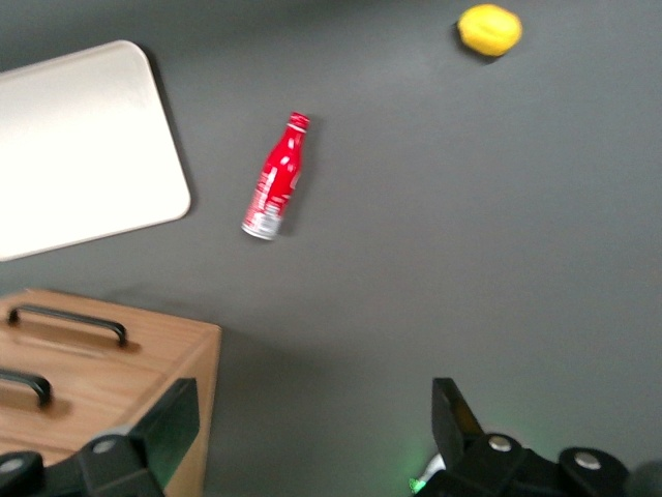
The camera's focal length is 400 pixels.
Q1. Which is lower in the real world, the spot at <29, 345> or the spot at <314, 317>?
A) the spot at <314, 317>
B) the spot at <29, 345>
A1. A

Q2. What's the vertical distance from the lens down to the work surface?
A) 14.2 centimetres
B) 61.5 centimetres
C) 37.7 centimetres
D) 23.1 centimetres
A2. B

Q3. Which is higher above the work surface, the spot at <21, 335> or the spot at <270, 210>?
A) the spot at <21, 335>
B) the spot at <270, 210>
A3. A

